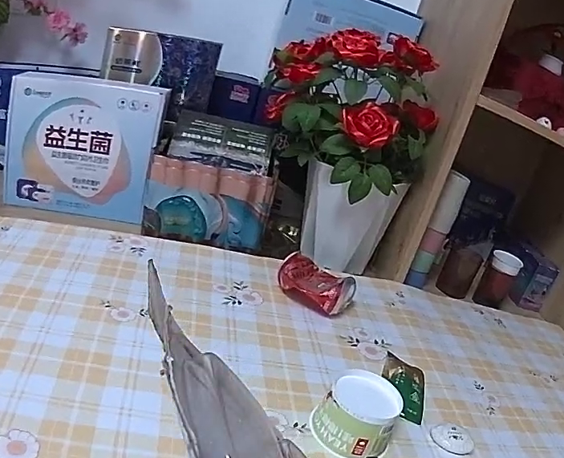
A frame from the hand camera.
Report the point-to-point distance between the spot at column 485, row 252 and the small tub seen at column 356, row 416. Measure in mm. No need to be exact. Answer: about 845 mm
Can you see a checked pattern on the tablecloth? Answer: Yes, it is checked.
I'm checking: the small tub seen at column 356, row 416 further than 600 mm from the camera? Write 1 for yes and 0 for no. Answer: 0
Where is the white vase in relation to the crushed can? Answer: The white vase is just behind the crushed can.
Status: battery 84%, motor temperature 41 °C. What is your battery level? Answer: My battery level is 84%.
In the actual world, the spot at column 472, row 259 is how far from the spot at column 541, row 36, in mm? No need to be exact. Answer: about 545 mm
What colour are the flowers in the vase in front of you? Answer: Red.
